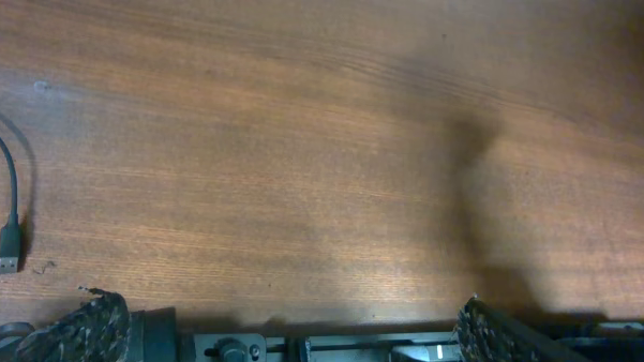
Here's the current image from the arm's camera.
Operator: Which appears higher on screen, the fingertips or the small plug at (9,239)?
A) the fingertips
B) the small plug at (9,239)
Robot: B) the small plug at (9,239)
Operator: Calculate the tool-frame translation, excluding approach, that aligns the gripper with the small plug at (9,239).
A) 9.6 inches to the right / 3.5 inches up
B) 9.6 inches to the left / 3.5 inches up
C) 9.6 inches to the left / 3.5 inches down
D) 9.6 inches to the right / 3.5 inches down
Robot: C) 9.6 inches to the left / 3.5 inches down
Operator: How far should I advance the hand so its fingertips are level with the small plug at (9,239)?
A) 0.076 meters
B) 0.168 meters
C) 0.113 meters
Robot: B) 0.168 meters
